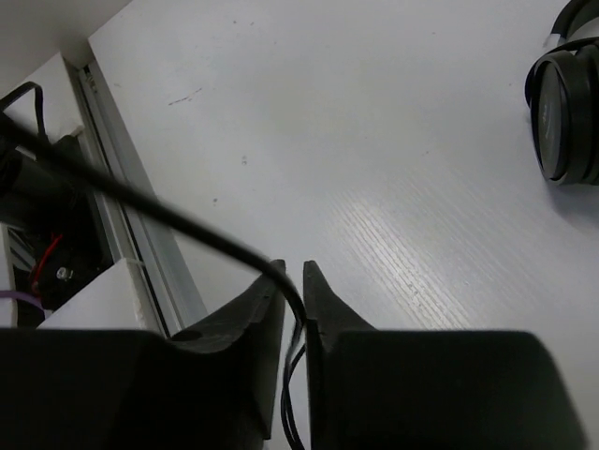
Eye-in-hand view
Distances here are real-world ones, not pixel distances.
How far would I have to move to get from point column 301, row 154 to point column 524, row 196 in a straight line?
around 153 mm
Could you estimate how far point column 334, row 228 is from the camera?
around 245 mm
Tell me the distance from the viewpoint to point column 441, row 134.
around 245 mm
From the camera's point of view, which is nearer: point column 54, row 69 or point column 183, row 249?
point column 183, row 249
